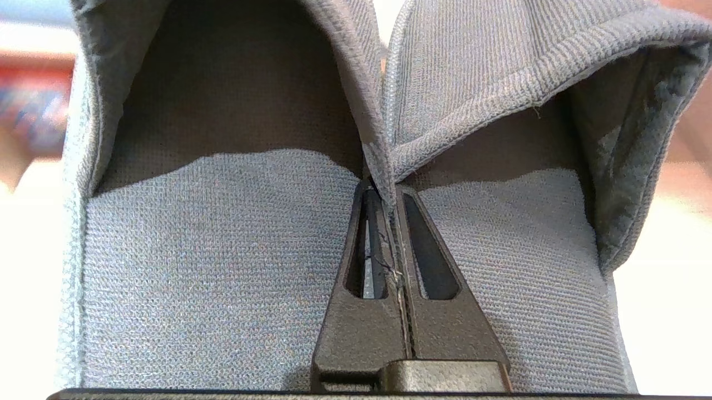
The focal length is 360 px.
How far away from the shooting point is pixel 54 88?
0.608 meters

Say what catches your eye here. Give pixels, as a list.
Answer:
- slippers (222, 250)

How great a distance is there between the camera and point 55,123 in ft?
2.196

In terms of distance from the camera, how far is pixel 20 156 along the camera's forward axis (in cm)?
66.3

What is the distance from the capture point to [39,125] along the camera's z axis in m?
0.669

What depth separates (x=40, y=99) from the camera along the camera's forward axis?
2.047 feet

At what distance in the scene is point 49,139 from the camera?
701mm

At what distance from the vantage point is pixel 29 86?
60.2cm
